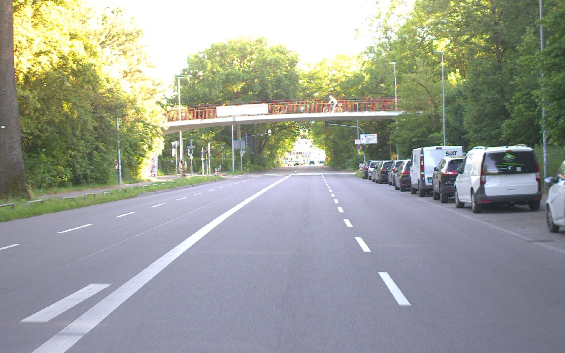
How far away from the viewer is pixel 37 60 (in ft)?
145

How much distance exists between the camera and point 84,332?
8.82 meters

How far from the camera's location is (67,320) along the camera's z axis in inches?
369

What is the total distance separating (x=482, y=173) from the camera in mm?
27903

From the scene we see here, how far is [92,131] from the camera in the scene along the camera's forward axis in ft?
183

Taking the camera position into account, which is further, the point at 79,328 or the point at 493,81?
the point at 493,81

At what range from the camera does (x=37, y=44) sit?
48792 mm

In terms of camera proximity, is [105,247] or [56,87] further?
[56,87]

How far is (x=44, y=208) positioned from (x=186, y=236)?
492 inches

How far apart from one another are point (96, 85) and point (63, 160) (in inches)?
221

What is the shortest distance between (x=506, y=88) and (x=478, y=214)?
23.2 m

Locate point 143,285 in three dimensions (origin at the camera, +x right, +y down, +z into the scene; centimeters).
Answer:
(-163, 133, 1193)

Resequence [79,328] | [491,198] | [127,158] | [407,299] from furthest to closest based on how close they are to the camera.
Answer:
[127,158], [491,198], [407,299], [79,328]

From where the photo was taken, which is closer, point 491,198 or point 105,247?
point 105,247

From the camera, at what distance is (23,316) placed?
31.4 feet

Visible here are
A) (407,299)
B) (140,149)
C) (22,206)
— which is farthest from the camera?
(140,149)

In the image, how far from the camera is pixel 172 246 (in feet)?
55.9

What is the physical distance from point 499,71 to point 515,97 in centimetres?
151

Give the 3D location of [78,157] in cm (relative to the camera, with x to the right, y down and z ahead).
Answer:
(-1087, -82, 5426)

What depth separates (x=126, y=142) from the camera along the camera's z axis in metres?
61.5

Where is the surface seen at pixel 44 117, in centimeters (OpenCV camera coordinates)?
(-1195, -277, 5103)

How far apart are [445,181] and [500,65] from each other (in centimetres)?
1578

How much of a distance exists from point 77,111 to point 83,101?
2.49 metres
